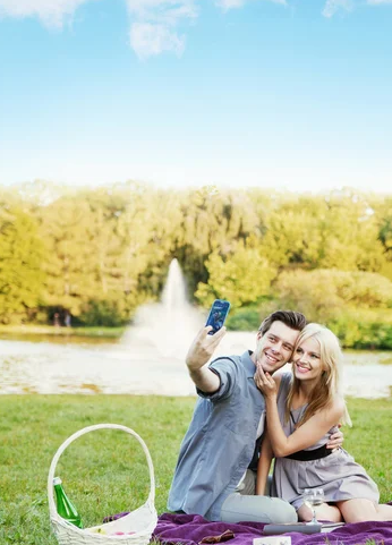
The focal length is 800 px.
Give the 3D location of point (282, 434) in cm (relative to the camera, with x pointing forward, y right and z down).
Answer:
(443, 48, 90)

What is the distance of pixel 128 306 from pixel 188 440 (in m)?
18.3

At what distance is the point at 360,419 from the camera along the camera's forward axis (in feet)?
34.6

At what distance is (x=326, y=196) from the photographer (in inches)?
965

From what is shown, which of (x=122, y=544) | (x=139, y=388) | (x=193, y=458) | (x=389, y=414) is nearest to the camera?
(x=122, y=544)

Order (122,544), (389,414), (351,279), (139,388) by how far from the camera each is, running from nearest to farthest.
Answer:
1. (122,544)
2. (389,414)
3. (139,388)
4. (351,279)

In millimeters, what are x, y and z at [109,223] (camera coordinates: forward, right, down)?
(23513, -2552, -1436)

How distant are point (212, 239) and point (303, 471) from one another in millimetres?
18412

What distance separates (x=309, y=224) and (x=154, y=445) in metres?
16.3

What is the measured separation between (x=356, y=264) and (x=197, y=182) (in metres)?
5.34

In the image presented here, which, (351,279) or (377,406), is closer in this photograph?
(377,406)

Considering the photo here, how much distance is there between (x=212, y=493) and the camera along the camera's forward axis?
4.41 metres

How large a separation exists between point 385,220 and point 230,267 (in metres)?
5.23

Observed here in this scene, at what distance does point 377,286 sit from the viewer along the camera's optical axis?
23149mm

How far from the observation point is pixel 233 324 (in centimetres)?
2199

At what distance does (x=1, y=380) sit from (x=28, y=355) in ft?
6.43

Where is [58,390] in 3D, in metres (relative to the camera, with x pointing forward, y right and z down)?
(17.58, -3.01, 2.58)

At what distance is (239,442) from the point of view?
4.34m

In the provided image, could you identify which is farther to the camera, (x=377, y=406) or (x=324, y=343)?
(x=377, y=406)

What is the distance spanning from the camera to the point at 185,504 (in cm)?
449

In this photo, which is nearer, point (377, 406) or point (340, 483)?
point (340, 483)

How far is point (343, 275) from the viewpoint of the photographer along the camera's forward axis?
75.8 ft

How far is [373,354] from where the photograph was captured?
71.3 ft
